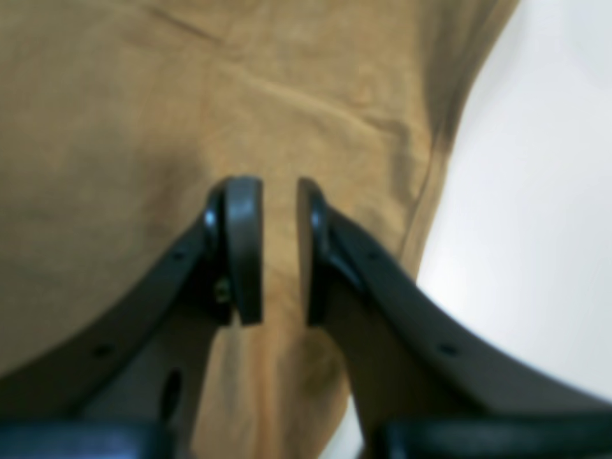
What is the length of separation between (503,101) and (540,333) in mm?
124

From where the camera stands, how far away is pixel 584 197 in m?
0.20

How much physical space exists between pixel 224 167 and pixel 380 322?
4.61 inches

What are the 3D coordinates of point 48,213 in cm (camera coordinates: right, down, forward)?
(-11.9, -0.7, 15.1)

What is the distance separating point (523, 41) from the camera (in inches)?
7.52

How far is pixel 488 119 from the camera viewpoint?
0.614 feet

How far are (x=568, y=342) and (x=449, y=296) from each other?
0.08 meters

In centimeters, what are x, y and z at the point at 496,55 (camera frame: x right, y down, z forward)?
(9.7, -9.0, 18.7)

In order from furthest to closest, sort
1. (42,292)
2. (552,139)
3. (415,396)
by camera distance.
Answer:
(552,139) > (42,292) > (415,396)

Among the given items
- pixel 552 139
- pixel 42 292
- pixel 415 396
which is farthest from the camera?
pixel 552 139

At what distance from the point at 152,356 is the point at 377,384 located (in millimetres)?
46

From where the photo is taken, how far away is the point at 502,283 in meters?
0.19

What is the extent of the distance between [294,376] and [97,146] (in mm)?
137

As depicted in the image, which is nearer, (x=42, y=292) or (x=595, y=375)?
(x=42, y=292)

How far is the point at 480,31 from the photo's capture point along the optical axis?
184 millimetres

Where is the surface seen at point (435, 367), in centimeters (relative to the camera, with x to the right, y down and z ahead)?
(2.0, 2.1, 5.6)

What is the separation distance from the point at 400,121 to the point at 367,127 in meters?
0.02

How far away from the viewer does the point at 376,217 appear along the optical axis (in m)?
0.17

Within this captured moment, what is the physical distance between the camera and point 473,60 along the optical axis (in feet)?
0.60

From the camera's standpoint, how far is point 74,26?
148 millimetres

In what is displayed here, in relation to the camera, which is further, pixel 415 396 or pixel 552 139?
pixel 552 139

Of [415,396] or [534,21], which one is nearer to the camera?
[415,396]

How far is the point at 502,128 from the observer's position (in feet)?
0.62
